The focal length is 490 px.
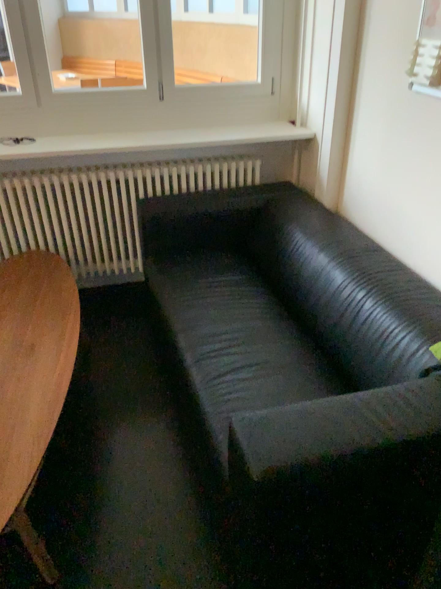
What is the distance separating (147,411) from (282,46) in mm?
1957

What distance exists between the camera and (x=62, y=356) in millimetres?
1732

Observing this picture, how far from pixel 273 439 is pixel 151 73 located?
212 cm

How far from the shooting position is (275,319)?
1902 millimetres

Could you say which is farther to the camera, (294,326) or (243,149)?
(243,149)

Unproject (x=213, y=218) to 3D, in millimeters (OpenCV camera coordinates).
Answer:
(-30, -352, 2475)

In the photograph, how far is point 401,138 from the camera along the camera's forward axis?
5.82 ft

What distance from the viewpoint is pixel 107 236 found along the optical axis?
2752mm

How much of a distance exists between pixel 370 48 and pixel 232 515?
1.75 meters

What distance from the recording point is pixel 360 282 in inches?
67.6

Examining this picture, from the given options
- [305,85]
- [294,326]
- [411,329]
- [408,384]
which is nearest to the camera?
[408,384]

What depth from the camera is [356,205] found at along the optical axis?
7.18ft

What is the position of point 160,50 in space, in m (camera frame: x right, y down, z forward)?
(-0.30, -1.22, 2.51)

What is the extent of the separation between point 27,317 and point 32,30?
138 centimetres

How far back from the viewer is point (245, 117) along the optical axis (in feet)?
8.87

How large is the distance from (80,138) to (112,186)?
0.29 m

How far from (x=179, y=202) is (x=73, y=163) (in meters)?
0.62

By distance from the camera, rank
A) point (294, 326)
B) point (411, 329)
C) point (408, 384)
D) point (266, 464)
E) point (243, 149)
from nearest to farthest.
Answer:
point (266, 464) → point (408, 384) → point (411, 329) → point (294, 326) → point (243, 149)

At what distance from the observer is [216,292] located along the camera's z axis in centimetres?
207

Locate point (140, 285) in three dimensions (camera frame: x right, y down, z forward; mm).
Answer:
(-482, -17, 2965)

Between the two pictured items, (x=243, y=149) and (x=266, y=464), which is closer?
(x=266, y=464)

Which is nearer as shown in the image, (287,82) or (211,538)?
(211,538)

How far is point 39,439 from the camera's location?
4.74 ft
